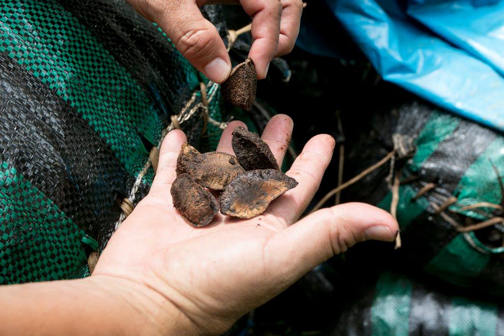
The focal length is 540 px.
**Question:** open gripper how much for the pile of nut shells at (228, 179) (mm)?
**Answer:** I'd estimate 64 mm.

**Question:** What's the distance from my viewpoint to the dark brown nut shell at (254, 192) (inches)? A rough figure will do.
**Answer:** Close to 12 in.

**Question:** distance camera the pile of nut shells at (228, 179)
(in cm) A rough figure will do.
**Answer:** It's 33 cm away.

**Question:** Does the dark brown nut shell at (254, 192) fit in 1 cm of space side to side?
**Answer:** no

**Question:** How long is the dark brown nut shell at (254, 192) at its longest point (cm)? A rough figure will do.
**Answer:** 4 cm end to end.

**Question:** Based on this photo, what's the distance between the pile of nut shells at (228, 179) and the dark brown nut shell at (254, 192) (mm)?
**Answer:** Around 29 mm.

